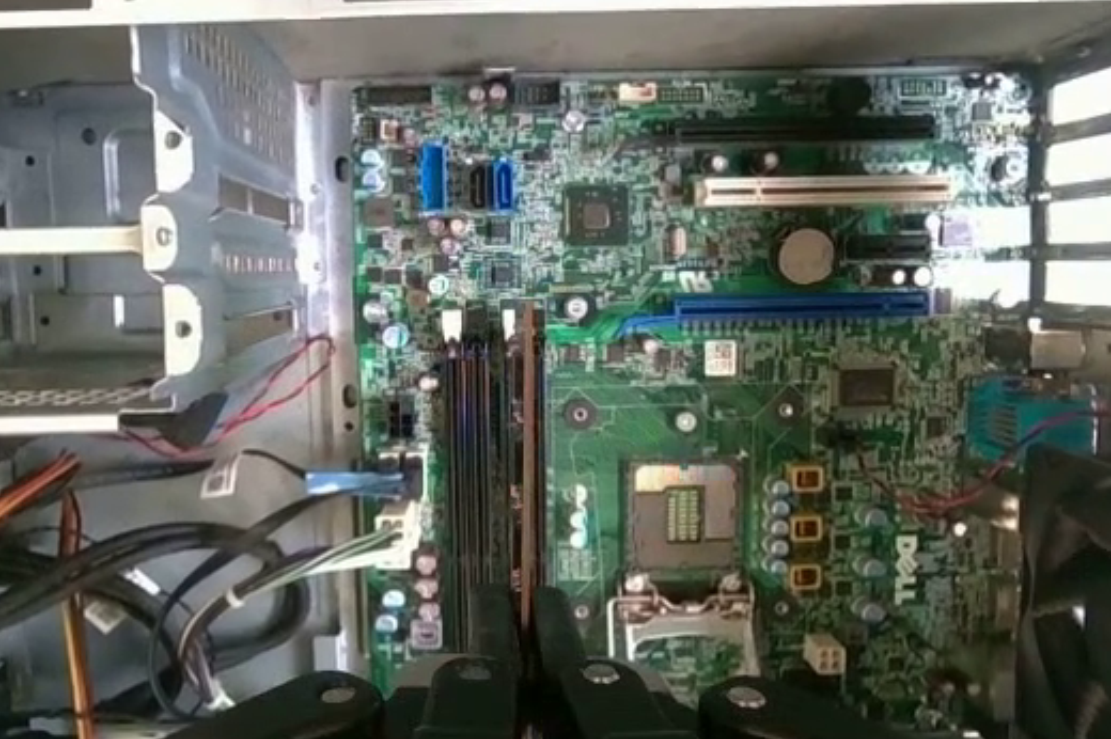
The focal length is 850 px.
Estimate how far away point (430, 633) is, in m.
0.311
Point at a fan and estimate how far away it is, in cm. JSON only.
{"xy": [1082, 502], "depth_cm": 24.0}
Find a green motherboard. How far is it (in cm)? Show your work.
Position in the image: (744, 257)
Edges: (364, 399), (966, 399)
Size in the image = 966 - 364 = 602 px
True size ≈ 22.3 cm
Distance from the camera = focal length * true size / size in the image = 850 * 22.3 / 602 = 31.5 cm
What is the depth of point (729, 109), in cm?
29.9
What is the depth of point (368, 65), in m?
0.285
